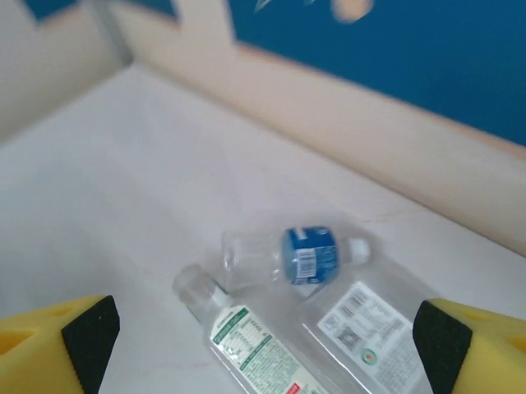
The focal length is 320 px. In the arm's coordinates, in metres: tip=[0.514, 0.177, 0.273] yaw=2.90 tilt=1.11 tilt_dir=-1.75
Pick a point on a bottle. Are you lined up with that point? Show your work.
Bottle: at (251, 352)
Going straight down, the gripper lands at: (291, 389)
Offset right in the picture ≈ -0.033 m
Offset up in the picture ≈ 0.028 m
Picture right, in the arm's axes = (cos(yaw), sin(yaw)) = (cos(2.90), sin(2.90)) = (-0.971, 0.239)
Picture up, in the arm's axes = (-sin(yaw), cos(yaw)) = (-0.239, -0.971)
Move = offset right × picture right + offset up × picture up = -0.033 × (-0.971, 0.239) + 0.028 × (-0.239, -0.971) = (0.025, -0.035) m
Goal = tip + move = (0.514, 0.177) + (0.025, -0.035) = (0.539, 0.142) m
Length of the move = √(0.025² + (-0.035)²) = 0.043 m
Lined up (within 0.02 m)? 0.043 ≥ 0.02, so no
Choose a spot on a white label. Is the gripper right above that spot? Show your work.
White label: at (366, 327)
Going straight down, the gripper lands at: (291, 389)
Offset right in the picture ≈ 0.066 m
Offset up in the picture ≈ 0.048 m
Picture right, in the arm's axes = (cos(yaw), sin(yaw)) = (cos(2.90), sin(2.90)) = (-0.971, 0.239)
Picture up, in the arm's axes = (-sin(yaw), cos(yaw)) = (-0.239, -0.971)
Move = offset right × picture right + offset up × picture up = 0.066 × (-0.971, 0.239) + 0.048 × (-0.239, -0.971) = (-0.076, -0.031) m
Goal = tip + move = (0.514, 0.177) + (-0.076, -0.031) = (0.438, 0.146) m
Length of the move = √((-0.076)² + (-0.031)²) = 0.082 m
Lined up (within 0.02 m)? 0.082 ≥ 0.02, so no
